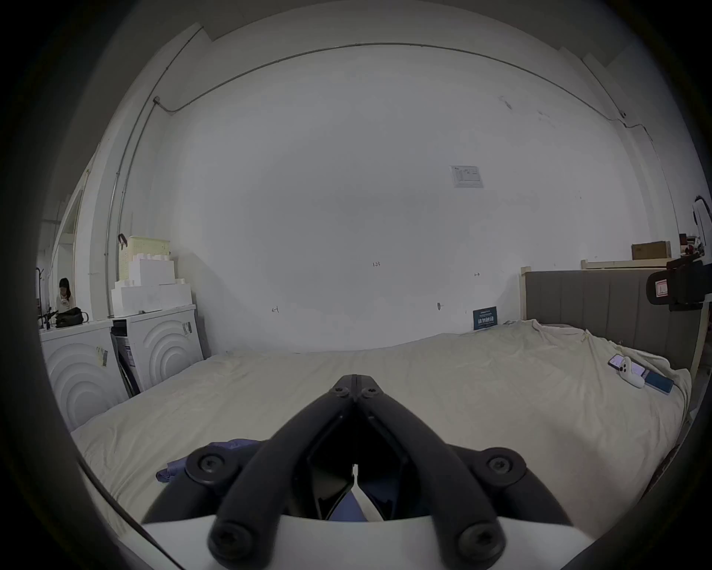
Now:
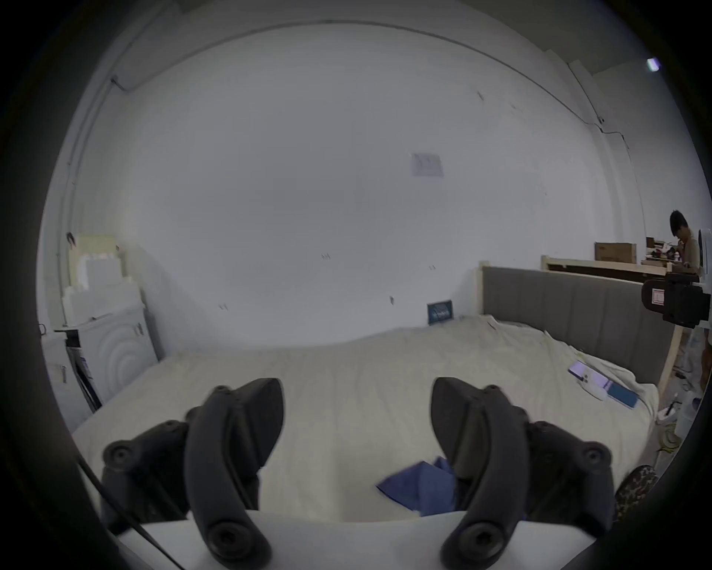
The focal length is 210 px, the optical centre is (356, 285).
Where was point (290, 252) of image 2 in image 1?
[342, 259]
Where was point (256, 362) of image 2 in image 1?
[306, 361]
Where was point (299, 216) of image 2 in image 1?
[350, 227]
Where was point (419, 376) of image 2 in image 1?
[468, 373]
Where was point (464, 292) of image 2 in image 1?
[508, 298]
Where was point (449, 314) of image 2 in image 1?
[494, 320]
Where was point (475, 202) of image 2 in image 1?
[513, 209]
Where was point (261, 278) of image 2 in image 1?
[314, 284]
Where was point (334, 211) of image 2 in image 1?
[383, 221]
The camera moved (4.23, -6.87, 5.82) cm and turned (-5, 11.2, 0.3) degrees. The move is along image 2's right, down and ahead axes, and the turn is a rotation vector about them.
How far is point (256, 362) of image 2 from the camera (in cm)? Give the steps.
Match in image 1: (306, 361)
Lens distortion: too large to triangulate
Estimated depth ≈ 90.6 cm
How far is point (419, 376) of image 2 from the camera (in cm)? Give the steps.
Match in image 1: (468, 373)
Lens distortion: too large to triangulate
Estimated depth ≈ 68.2 cm
